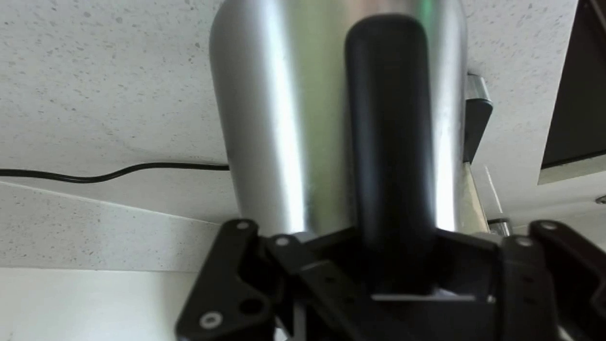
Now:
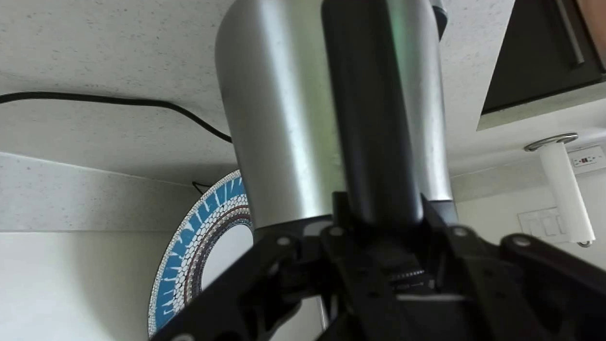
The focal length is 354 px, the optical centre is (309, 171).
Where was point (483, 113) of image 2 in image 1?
[544, 167]
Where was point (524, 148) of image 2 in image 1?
[596, 200]
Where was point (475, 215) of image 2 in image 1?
hidden
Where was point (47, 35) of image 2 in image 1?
[172, 126]
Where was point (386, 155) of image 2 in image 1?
moved
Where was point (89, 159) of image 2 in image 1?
[179, 209]
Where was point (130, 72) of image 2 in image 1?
[225, 147]
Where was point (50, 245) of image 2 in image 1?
[145, 283]
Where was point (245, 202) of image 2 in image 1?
hidden
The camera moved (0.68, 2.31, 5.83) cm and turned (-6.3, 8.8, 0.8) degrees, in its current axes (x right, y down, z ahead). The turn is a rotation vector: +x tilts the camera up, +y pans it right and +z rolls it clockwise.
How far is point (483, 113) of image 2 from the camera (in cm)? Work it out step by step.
Match in image 1: (544, 167)
Lens distortion: small
With the camera's turn undone = (544, 167) rotated by (6.3, -8.8, -0.8) degrees = (473, 127)
Parallax in y = 127 - 113 = 14 px
Pixels from centre = 127 - 171 = -44 px
Depth = (focal length * move down - pixels from centre * move ahead) / parallax = (354 * 2.31 - (-44) * 5.83) / 14 = (817.74 - (-256.52)) / 14 = 1074.26 / 14 = 76.7 cm
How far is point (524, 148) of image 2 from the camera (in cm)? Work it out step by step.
Match in image 1: (596, 200)
Lens distortion: small
With the camera's turn undone = (596, 200) rotated by (6.3, -8.8, -0.8) degrees = (515, 157)
Parallax in x = 515 - 524 = -9 px, too small to triangulate
Estimated depth ~ 103.6 cm
